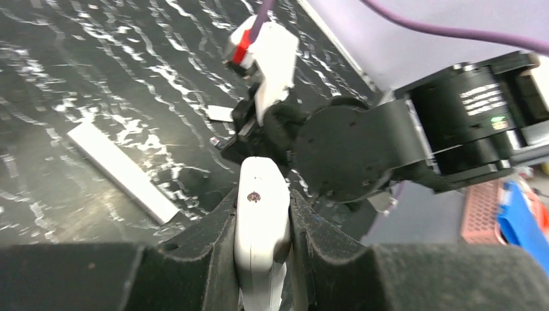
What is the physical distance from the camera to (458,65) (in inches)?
7.43

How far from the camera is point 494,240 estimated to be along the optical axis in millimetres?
634

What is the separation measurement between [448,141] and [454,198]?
2.232 feet

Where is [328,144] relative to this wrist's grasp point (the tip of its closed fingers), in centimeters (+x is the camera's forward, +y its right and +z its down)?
(1.6, 3.7, -2.6)

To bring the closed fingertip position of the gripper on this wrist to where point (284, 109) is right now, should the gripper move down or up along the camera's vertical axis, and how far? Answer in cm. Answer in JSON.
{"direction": "up", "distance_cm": 5.8}

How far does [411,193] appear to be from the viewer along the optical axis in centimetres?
65.4

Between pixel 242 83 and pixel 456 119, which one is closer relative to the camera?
pixel 456 119

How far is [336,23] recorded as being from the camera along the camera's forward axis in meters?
0.708

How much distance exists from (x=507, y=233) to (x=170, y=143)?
2.485 ft

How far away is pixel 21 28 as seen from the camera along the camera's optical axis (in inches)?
13.58

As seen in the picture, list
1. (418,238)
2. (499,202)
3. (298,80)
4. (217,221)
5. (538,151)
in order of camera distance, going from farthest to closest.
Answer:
(499,202), (418,238), (298,80), (538,151), (217,221)

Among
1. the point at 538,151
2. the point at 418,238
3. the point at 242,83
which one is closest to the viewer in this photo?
the point at 538,151

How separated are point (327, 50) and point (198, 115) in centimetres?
38.0

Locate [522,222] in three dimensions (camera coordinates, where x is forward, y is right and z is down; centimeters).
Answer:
(66.8, 61.2, 15.5)

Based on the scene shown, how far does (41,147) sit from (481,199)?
0.924 m

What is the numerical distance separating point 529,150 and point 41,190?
1.450 ft

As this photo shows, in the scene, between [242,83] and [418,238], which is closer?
[242,83]

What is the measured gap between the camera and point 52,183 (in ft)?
1.031

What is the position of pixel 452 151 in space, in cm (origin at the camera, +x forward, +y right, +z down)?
(19.3, 12.8, -0.4)

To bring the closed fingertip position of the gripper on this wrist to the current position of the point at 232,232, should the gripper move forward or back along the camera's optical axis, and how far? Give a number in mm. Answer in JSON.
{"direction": "back", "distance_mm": 54}

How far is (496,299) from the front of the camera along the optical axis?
0.030 meters

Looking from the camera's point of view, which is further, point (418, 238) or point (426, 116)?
point (418, 238)

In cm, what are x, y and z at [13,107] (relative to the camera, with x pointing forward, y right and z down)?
(31.7, -29.4, -5.8)

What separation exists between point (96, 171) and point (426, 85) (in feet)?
1.182

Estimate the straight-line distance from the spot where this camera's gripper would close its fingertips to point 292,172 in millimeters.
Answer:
328

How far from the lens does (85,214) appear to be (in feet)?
1.052

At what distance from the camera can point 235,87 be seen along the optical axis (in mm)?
485
